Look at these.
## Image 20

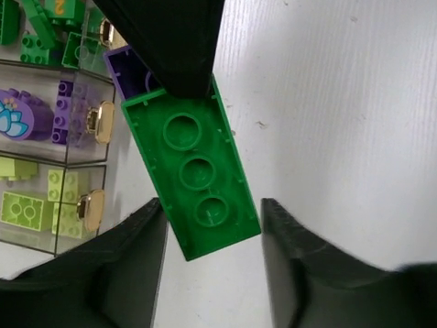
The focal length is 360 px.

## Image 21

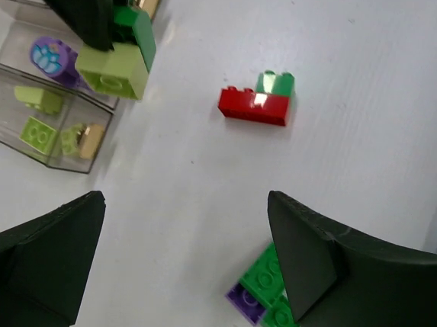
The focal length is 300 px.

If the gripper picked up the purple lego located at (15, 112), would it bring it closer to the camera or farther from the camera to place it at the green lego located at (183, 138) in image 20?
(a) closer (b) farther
(a)
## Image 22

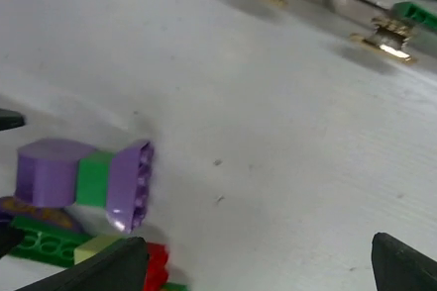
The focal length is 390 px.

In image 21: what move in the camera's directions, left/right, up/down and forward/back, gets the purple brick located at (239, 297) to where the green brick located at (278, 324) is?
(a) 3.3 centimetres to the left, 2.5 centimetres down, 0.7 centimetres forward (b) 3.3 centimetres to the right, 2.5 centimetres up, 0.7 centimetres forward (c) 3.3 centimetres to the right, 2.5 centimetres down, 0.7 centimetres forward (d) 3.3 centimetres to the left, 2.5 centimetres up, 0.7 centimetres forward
(c)
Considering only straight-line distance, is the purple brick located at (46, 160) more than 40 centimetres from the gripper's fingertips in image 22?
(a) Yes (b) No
(b)
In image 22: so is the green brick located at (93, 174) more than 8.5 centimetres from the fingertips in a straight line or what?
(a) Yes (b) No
(a)
